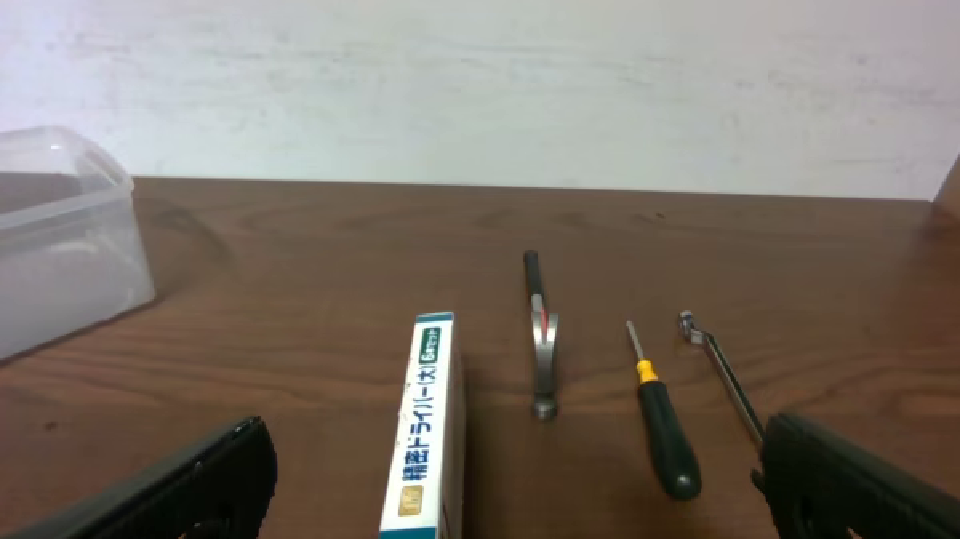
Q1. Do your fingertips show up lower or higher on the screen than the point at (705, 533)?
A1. Higher.

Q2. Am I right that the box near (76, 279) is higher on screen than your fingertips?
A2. Yes.

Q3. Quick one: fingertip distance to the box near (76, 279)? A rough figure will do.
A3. 39 centimeters.

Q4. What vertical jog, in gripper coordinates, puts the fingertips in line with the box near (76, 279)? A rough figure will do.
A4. Down by 8 centimeters.

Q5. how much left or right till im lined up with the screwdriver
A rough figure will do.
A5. Right by 9 centimeters.

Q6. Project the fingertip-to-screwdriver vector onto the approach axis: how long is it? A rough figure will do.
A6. 13 centimeters.

